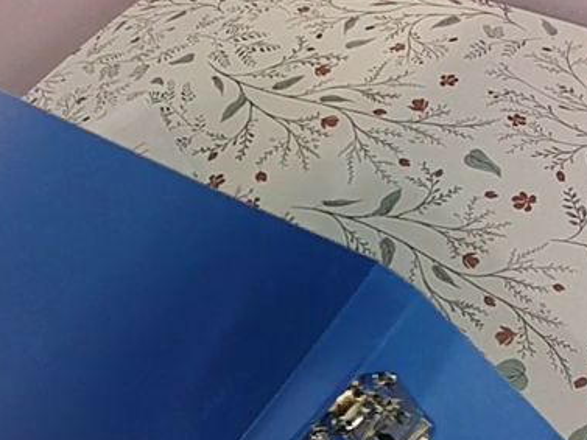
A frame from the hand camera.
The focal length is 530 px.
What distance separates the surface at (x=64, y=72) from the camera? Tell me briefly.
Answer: I'd say 64.1 centimeters.
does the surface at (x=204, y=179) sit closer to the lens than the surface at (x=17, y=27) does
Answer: Yes
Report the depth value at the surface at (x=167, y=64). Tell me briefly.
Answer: Estimated at 56.6 centimeters.
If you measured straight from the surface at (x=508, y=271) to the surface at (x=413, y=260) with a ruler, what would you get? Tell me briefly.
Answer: Around 6.1 centimeters, point to point.
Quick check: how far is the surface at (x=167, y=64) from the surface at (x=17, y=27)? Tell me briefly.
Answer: Approximately 26.5 centimeters.
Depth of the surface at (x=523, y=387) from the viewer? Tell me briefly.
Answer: It's roughly 26.2 centimeters from the lens.
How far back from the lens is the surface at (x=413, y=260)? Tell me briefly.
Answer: It's about 33.1 centimeters away.
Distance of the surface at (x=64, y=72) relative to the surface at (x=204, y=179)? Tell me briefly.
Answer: My estimate is 35.2 centimeters.
